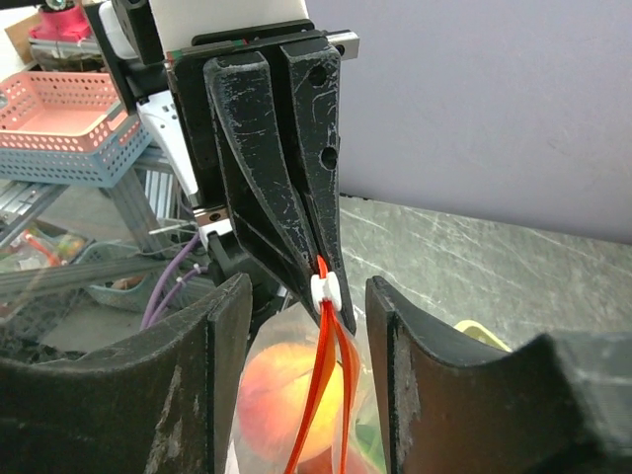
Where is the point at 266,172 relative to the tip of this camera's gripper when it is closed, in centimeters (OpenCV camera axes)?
(-2.0, -4.1, 0.4)

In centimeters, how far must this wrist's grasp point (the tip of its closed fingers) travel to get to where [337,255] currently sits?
2.2

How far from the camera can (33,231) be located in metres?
1.463

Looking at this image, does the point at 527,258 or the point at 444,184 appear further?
the point at 444,184

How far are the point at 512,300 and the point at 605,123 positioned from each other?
0.280 meters

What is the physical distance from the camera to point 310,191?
0.161 meters

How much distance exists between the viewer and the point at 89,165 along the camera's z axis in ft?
2.168

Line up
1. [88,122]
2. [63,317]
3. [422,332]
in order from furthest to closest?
[63,317]
[88,122]
[422,332]

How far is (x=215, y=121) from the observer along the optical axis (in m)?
0.150

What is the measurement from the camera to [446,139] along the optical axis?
0.615 m

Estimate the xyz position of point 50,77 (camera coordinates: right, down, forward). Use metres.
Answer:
(-0.570, -0.328, 0.803)

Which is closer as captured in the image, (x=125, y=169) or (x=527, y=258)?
(x=527, y=258)

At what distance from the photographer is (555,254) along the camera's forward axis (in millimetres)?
624

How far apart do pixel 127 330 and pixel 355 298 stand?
3.785 feet

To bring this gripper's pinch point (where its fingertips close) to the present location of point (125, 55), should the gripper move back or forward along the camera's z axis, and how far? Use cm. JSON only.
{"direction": "forward", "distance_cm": 28.2}

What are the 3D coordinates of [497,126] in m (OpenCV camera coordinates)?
(0.261, -0.161, 0.580)

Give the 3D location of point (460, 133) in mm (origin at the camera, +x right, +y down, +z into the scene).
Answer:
(214, -156, 602)

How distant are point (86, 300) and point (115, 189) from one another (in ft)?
2.493

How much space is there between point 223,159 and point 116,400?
130 millimetres

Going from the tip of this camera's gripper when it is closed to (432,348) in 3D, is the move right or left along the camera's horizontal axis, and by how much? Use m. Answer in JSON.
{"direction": "right", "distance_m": 0.025}

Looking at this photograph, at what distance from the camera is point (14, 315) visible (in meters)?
1.330

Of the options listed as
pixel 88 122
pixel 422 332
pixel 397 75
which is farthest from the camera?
pixel 88 122

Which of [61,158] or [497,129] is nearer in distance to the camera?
[497,129]

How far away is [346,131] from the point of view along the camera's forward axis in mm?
651

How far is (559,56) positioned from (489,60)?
84mm

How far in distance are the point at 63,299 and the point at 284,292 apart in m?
1.280

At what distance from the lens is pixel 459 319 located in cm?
54.4
